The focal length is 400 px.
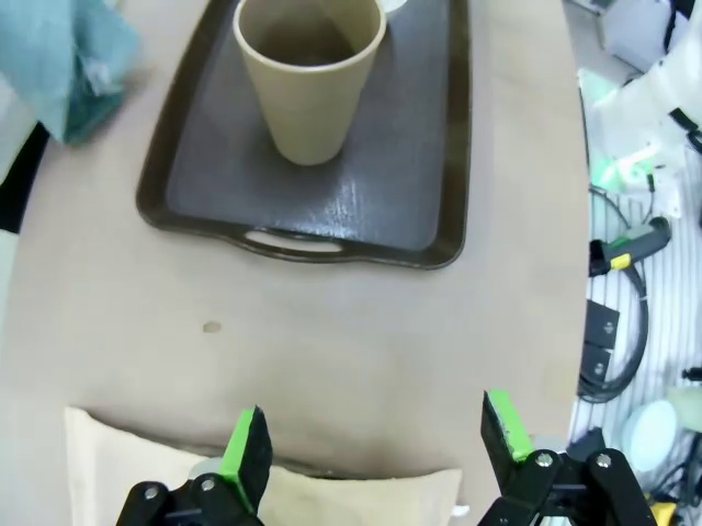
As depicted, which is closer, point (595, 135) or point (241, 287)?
point (241, 287)

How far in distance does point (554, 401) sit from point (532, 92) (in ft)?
1.110

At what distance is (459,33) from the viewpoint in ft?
1.251

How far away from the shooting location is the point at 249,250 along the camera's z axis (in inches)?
13.15

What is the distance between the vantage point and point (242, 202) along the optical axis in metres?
0.337

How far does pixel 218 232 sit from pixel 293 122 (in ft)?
0.405

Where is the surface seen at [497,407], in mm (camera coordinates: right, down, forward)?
(47, 44, 117)

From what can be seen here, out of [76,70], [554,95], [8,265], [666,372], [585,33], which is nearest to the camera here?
[76,70]

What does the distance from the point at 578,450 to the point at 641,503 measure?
530 millimetres

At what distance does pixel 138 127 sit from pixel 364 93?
0.228 m

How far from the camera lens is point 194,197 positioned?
1.093 ft

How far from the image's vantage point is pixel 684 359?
1.726 feet

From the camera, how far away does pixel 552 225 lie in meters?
0.371

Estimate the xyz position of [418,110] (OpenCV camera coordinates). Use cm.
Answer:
(6.7, -15.8, 37.0)

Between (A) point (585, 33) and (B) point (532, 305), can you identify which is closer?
(B) point (532, 305)

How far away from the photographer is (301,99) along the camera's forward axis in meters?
0.220

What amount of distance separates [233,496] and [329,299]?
25.2 cm

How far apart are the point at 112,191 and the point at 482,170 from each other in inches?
14.19

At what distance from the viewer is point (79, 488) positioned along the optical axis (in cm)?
28.2

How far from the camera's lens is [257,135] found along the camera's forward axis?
34.8cm

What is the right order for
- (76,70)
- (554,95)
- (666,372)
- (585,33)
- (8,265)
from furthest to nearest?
(585,33), (666,372), (554,95), (8,265), (76,70)

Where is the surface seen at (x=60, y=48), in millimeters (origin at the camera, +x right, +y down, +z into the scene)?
(-237, -180, 225)

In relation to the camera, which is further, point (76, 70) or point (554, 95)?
point (554, 95)
